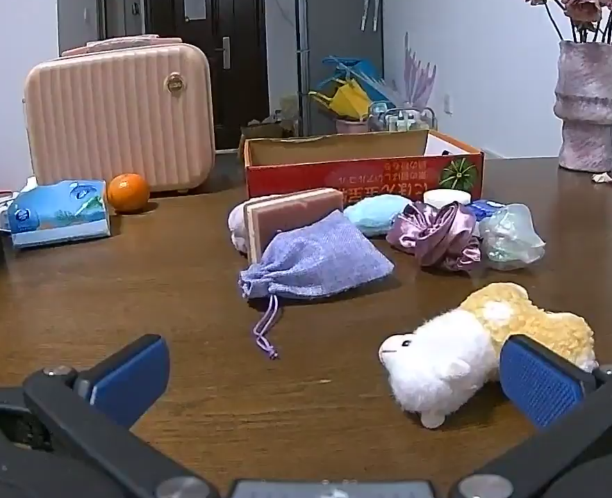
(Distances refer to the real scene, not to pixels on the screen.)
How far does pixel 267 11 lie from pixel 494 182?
457.1 centimetres

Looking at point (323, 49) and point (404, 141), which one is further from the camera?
point (323, 49)

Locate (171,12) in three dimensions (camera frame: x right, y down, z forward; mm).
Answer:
(-1357, -2308, 4641)

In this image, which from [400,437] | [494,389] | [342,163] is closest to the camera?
[400,437]

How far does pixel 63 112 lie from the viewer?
0.747m

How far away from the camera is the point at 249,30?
15.754ft

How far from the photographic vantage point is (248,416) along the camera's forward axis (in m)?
0.323

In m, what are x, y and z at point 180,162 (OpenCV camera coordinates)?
(-0.201, -0.135, 0.802)

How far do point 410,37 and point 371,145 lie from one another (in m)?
2.068

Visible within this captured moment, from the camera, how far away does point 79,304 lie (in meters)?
0.475

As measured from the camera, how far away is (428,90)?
2453 millimetres

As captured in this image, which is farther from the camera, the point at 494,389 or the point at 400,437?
the point at 494,389

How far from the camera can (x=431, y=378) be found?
0.287 m

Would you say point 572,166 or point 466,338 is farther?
point 572,166

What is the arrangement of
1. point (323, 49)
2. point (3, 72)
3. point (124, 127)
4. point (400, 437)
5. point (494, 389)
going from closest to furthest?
point (400, 437), point (494, 389), point (124, 127), point (3, 72), point (323, 49)

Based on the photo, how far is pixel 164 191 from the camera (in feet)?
2.761

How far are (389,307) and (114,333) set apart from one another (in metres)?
0.240

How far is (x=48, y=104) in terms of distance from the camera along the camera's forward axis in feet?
2.421

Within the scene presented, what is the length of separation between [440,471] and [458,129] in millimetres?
2037

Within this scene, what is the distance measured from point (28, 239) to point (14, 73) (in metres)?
2.650

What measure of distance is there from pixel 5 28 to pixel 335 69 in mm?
2092

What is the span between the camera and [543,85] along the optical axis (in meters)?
1.363

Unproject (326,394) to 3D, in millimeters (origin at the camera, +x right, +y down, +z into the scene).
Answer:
(13, 98, 340)
